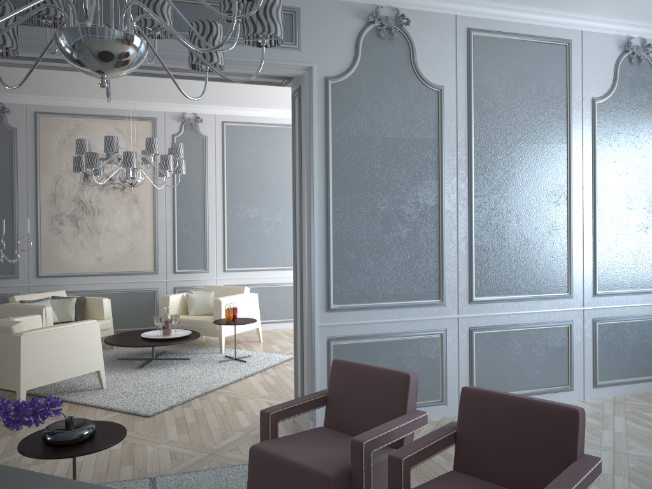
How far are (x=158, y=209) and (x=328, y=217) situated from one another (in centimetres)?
377

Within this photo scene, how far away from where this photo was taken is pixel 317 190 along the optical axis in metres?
3.45

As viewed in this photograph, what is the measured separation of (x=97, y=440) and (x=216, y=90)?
14.5ft

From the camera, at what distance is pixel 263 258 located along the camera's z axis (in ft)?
23.1

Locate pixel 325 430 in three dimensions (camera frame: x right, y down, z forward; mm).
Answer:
(-1, 886, 2560)

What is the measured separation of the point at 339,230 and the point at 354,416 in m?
1.27

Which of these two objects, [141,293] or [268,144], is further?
[268,144]

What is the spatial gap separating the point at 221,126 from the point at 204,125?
0.20 meters

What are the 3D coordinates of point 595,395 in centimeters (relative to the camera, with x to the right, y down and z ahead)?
(196, 117, 410)

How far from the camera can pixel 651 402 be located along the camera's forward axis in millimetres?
3999

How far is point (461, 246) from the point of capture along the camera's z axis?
3.76 m

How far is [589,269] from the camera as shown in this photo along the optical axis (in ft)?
13.4

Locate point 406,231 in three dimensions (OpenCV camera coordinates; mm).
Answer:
(518, -21, 3633)

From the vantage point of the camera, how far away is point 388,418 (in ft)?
7.96

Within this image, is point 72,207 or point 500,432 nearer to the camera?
point 500,432

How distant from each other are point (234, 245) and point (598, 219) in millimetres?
4203

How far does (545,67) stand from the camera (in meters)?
3.96

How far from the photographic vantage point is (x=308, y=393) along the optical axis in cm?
345

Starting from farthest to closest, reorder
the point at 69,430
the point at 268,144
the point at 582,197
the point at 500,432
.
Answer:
the point at 268,144 > the point at 582,197 > the point at 69,430 > the point at 500,432

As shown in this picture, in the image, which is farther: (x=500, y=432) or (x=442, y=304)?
(x=442, y=304)

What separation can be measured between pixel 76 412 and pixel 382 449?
8.31 ft

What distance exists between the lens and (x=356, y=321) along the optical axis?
3.53 metres

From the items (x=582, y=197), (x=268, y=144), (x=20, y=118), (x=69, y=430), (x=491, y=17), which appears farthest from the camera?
(x=268, y=144)
